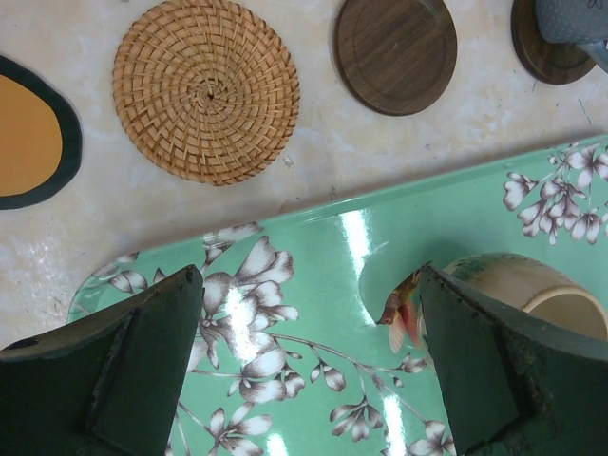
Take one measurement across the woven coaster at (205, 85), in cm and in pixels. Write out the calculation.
Real size ≈ 10.7 cm
Edges: (113, 92), (298, 92)
Apparent size = 298 - 113 = 185 px
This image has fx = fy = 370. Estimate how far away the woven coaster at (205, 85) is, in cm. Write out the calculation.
Distance = focal length · real size / apparent size = 370 · 10.7 / 185 = 21.4 cm
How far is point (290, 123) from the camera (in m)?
0.234
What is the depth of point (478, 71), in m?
0.270
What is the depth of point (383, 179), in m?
0.262
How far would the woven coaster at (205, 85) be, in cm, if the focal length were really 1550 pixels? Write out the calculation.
Distance = focal length · real size / apparent size = 1550 · 10.7 / 185 = 89.6 cm
